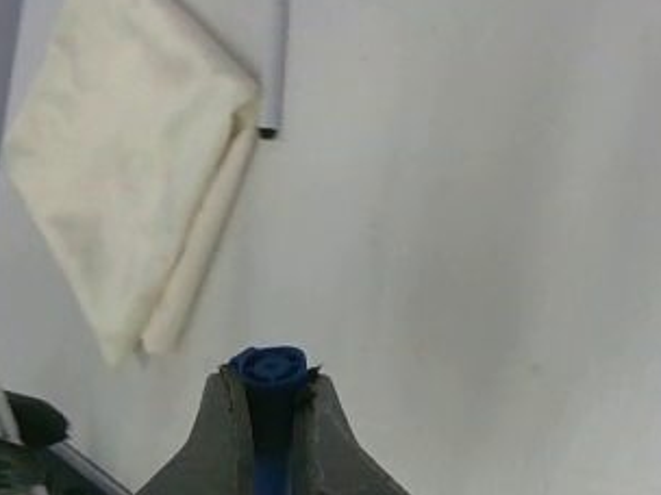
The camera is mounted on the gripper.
measured depth of point <622, 72> - 30.6 cm
far object point <122, 305> vs point <53, 96> - point <53, 96>
more distant: point <338, 348> or point <170, 350> - point <170, 350>
point <370, 27> observed depth - 40.4 cm
